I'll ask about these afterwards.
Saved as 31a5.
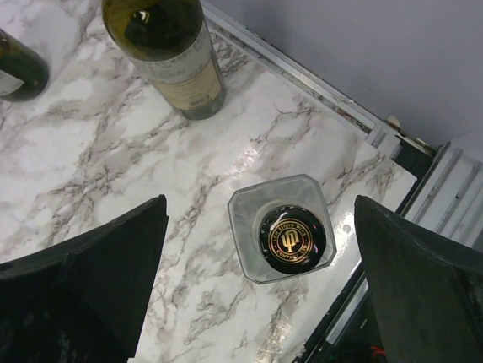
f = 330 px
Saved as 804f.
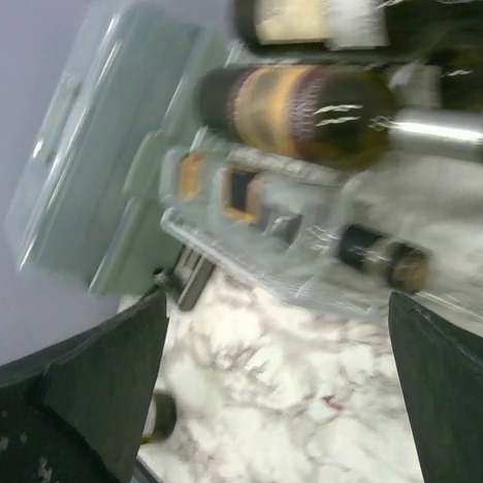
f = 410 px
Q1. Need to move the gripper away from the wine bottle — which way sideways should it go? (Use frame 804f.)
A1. left

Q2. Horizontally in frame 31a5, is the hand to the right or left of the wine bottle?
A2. right

